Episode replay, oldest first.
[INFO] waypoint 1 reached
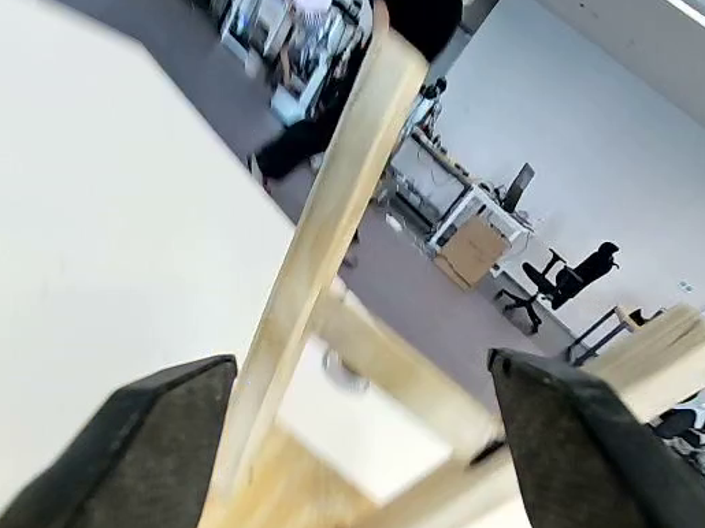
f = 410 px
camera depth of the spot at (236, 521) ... 21.2 centimetres.
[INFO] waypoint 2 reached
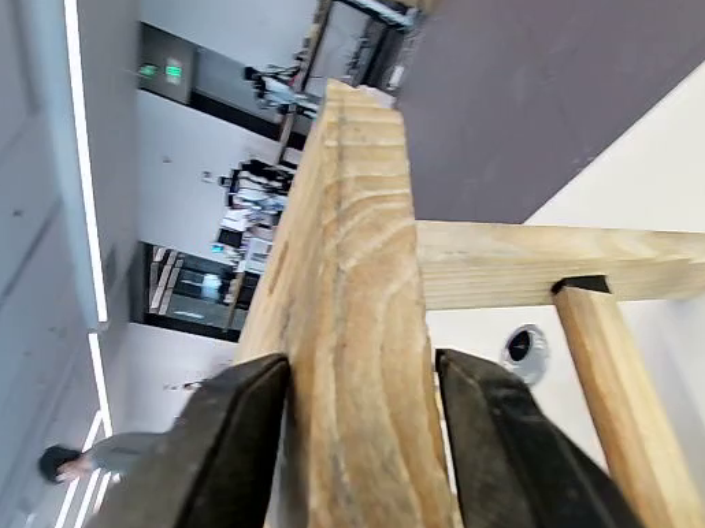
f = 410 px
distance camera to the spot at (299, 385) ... 8.5 centimetres.
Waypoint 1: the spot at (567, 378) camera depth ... 6.9 centimetres.
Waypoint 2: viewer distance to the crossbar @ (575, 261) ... 17.0 centimetres.
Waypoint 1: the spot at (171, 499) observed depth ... 6.8 centimetres.
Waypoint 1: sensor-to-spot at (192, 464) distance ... 7.6 centimetres.
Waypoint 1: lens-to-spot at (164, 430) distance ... 6.7 centimetres.
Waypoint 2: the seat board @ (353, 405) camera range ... 7.5 centimetres.
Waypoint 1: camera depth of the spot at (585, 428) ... 5.9 centimetres.
